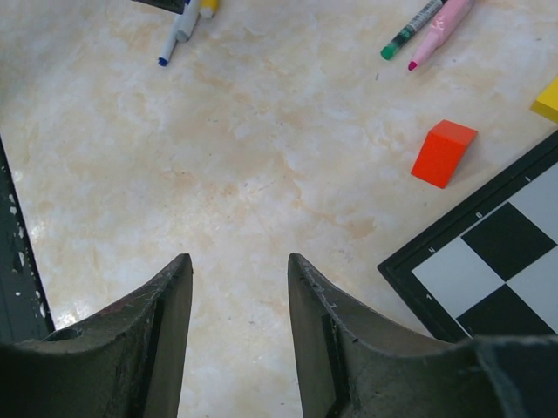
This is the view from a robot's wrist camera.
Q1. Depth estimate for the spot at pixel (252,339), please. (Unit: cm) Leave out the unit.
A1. 27.8

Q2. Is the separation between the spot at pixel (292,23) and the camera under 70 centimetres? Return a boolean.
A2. True

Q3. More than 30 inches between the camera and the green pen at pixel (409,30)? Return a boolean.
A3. False

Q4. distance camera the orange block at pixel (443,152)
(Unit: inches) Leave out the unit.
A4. 10.3

